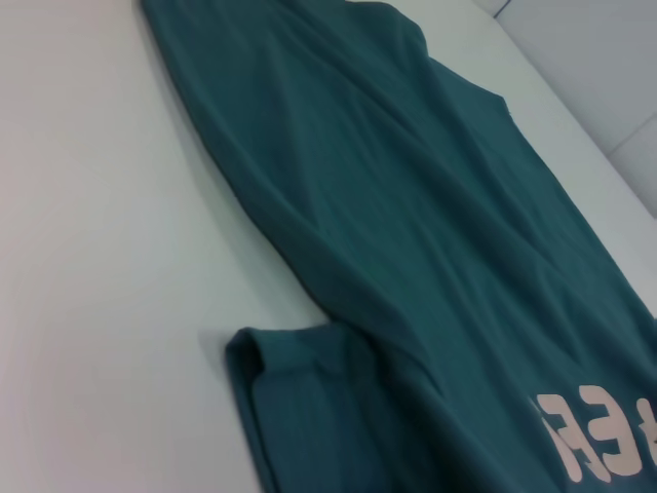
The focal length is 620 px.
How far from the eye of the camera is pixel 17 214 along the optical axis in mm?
210

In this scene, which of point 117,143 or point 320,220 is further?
point 320,220

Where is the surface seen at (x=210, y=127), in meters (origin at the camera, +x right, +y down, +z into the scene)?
(-0.055, -0.061, 0.312)

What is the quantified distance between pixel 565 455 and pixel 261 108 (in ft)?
0.814

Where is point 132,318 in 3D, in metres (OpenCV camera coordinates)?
(-0.063, 0.023, 0.211)

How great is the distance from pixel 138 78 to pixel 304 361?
0.166 metres

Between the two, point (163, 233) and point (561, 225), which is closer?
point (163, 233)

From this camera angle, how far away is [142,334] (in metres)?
0.209

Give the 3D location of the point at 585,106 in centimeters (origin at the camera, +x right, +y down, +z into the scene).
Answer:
(46.3, -25.5, 111.0)

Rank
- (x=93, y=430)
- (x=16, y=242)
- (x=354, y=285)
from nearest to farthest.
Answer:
(x=93, y=430), (x=16, y=242), (x=354, y=285)

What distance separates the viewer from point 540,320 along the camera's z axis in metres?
0.412

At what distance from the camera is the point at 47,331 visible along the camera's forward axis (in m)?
0.189

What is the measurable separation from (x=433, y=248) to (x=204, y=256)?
17.6 cm

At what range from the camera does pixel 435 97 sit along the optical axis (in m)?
0.599

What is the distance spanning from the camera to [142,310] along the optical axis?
216mm

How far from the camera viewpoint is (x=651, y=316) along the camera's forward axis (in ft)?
1.798

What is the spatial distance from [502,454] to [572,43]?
3.444ft

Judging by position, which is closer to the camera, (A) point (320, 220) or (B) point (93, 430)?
(B) point (93, 430)

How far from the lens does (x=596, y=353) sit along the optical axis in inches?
16.99

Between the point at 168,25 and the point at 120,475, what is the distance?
27.1cm

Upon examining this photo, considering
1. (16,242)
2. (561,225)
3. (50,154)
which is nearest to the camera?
(16,242)

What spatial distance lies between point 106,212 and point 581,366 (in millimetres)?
312

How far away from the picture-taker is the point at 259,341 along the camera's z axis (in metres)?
0.232
